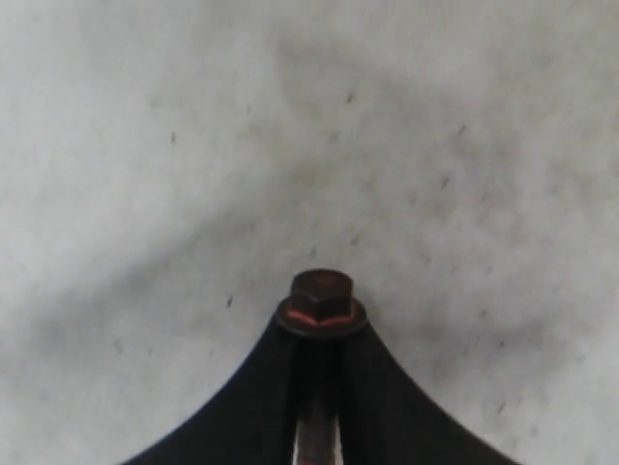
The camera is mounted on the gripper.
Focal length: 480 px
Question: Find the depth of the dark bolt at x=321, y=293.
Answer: 0.099 m.

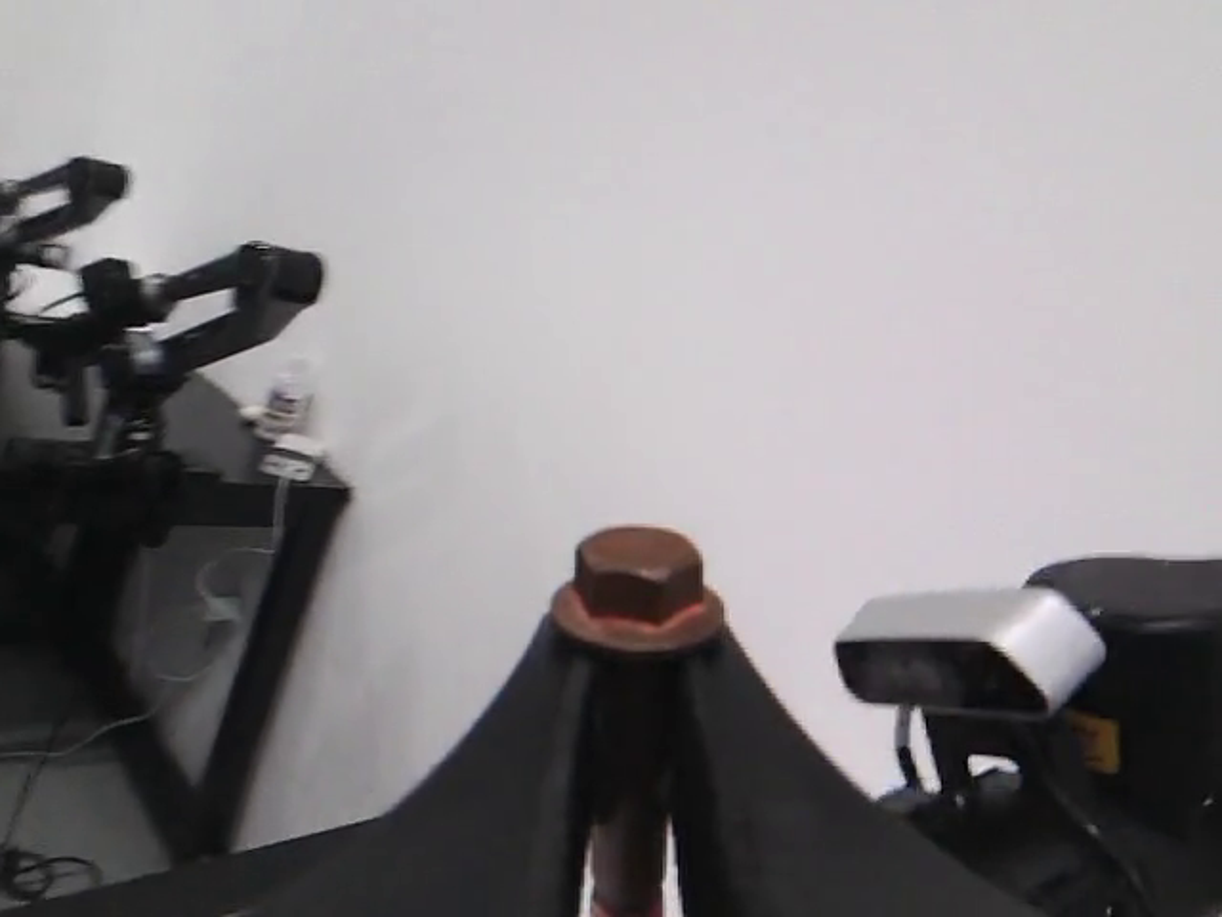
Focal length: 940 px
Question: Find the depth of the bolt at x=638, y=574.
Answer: 0.101 m.

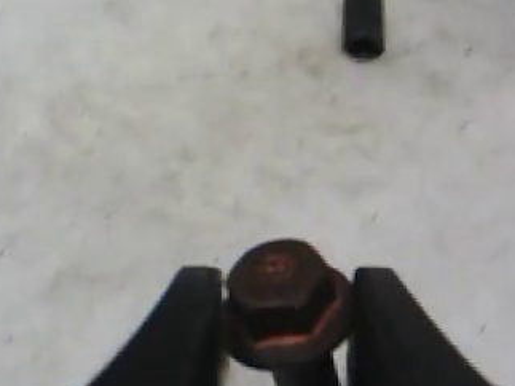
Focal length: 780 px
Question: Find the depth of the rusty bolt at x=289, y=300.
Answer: 0.106 m.

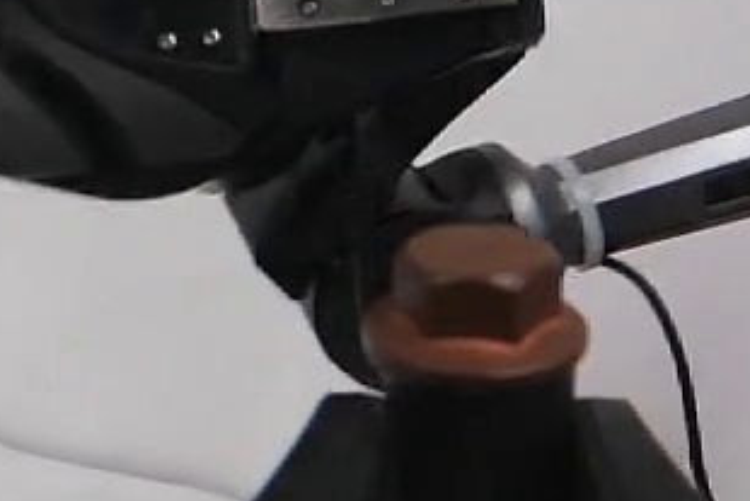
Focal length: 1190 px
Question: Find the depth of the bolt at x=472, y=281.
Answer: 0.104 m.

